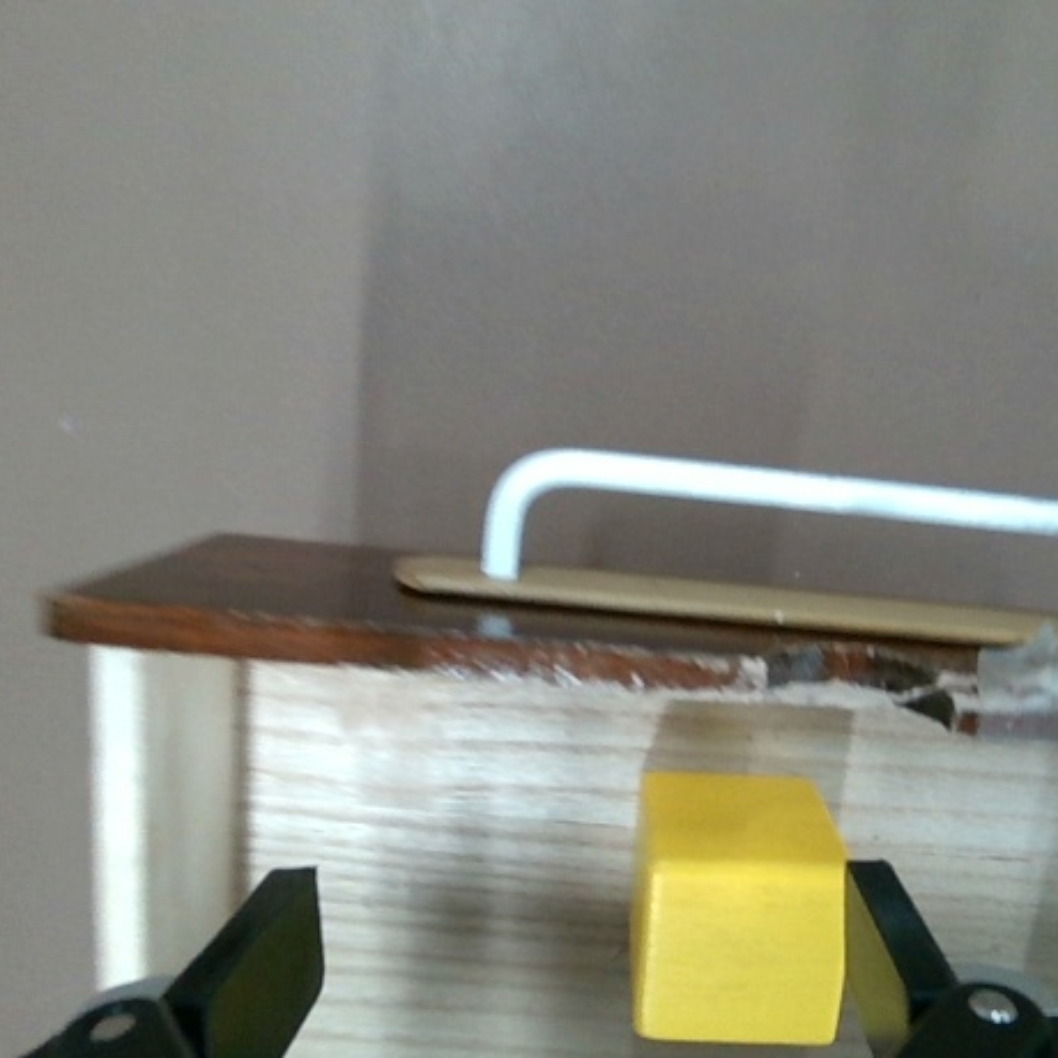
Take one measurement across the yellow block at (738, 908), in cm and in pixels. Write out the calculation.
Physical span ≈ 6.5 cm
Opposite edges: (735, 1040), (742, 775)
Span in pixels = √((742 - 735)² + (1040 - 775)²) = 265 px
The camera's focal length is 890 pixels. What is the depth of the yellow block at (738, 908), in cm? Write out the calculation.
Distance = focal length · physical span / span in pixels = 890 · 6.5 / 265 = 21.8 cm
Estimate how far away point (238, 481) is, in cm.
34.3
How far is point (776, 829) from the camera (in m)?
0.219
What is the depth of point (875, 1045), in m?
0.130
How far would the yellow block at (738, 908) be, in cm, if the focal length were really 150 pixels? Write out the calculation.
Distance = focal length · physical span / span in pixels = 150 · 6.5 / 265 = 3.7 cm
